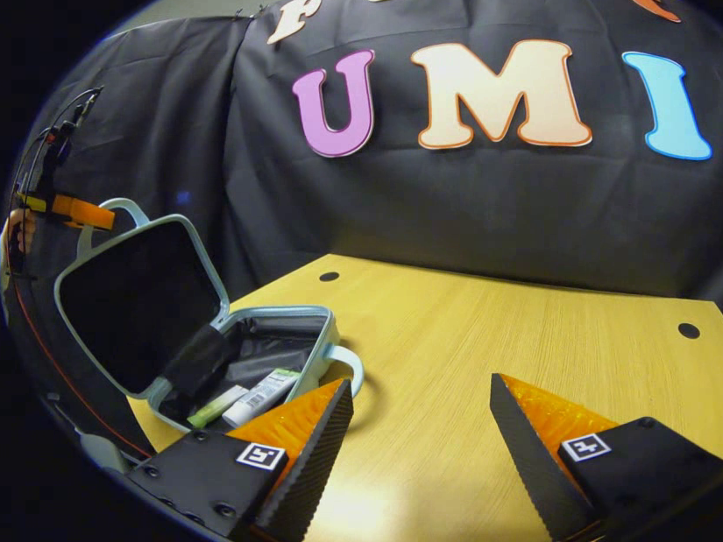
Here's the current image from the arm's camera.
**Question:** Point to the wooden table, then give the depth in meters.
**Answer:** (523, 352), 0.380 metres

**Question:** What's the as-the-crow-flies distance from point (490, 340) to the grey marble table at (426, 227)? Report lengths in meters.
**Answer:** Can't see any grey marble table.

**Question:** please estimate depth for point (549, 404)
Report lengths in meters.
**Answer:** 0.093 metres.

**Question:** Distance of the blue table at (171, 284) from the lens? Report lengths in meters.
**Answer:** Blue table not visible.

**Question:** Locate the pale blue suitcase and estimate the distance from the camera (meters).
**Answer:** (243, 352), 0.461 metres

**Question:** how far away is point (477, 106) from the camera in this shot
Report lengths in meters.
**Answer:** 0.455 metres.

